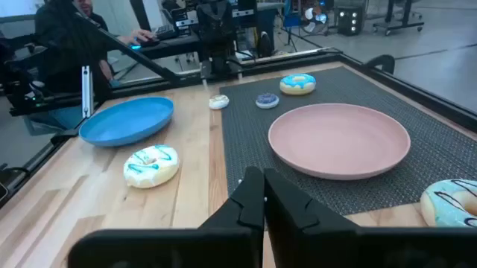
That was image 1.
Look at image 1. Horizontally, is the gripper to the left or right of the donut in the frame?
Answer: right
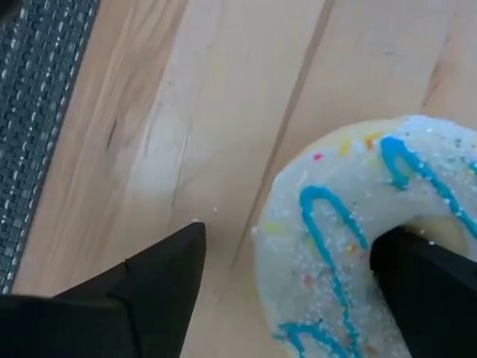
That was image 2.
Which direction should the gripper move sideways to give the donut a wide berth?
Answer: left
